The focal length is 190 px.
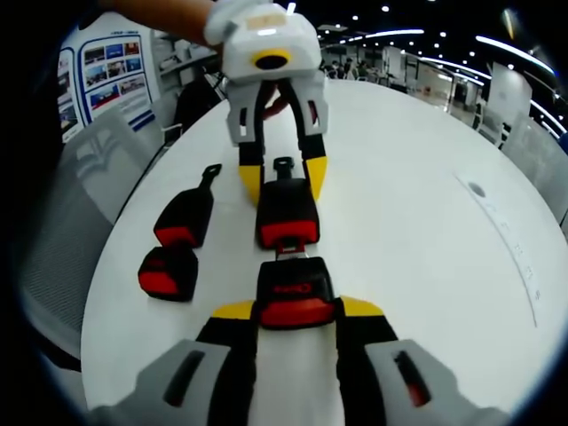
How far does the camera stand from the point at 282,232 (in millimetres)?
145

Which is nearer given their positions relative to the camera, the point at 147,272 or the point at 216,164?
the point at 147,272

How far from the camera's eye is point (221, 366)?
0.045m

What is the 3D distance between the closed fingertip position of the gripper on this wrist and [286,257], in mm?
35

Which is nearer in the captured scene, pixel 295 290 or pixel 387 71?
pixel 295 290

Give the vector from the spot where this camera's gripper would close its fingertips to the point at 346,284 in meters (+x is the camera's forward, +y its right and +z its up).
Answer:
(0.007, 0.038, 0.010)

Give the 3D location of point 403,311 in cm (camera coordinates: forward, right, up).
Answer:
(11.0, 8.5, -7.1)

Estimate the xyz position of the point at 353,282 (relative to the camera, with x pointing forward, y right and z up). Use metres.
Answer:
(0.133, 0.048, -0.051)

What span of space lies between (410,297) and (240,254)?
149 mm

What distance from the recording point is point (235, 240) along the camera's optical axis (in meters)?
0.170

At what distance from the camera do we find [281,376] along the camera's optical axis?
0.291ft

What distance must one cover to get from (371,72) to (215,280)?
6433 millimetres

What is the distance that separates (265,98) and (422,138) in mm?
382

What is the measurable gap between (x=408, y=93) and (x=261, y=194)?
620.4 cm

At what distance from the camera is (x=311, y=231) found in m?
0.147

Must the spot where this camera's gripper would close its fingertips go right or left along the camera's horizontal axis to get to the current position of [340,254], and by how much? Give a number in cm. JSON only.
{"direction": "right", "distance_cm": 3.7}

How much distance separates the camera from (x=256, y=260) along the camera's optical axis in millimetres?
154

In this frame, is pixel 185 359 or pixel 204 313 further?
pixel 204 313

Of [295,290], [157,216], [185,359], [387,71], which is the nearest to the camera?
[185,359]

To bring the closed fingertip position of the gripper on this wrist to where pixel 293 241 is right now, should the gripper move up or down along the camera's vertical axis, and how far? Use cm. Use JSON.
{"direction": "up", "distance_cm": 4.2}

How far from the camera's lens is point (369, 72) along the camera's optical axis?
4054 mm

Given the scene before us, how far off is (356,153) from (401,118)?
1.117ft

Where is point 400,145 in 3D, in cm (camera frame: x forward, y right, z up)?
(29.7, 21.1, 13.9)

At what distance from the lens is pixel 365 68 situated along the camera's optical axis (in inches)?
160.14

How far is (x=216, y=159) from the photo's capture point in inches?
11.48

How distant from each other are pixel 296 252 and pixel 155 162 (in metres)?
0.434

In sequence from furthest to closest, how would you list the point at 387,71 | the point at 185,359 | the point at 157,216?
the point at 387,71
the point at 157,216
the point at 185,359
